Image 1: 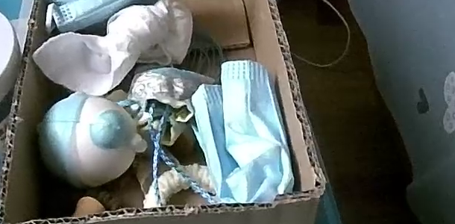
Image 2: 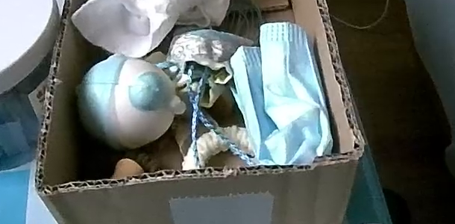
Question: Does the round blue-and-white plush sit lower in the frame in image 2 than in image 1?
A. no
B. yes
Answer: A

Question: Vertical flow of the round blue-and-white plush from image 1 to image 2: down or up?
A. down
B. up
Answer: B

